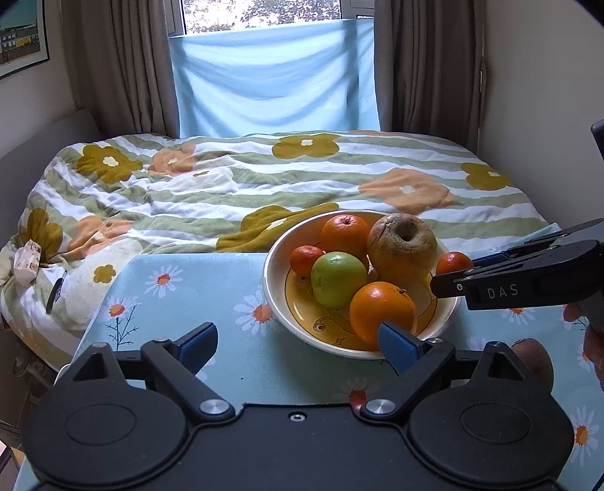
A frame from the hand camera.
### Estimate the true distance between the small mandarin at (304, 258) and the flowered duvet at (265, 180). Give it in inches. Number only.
26.1

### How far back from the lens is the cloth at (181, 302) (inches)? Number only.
11.7

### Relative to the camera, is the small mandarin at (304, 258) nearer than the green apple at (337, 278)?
No

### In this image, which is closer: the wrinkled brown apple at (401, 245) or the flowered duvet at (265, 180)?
wrinkled brown apple

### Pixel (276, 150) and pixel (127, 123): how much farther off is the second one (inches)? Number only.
7.4

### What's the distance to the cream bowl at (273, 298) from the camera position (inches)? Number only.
9.9

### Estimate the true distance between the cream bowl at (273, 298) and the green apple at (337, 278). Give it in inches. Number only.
2.4

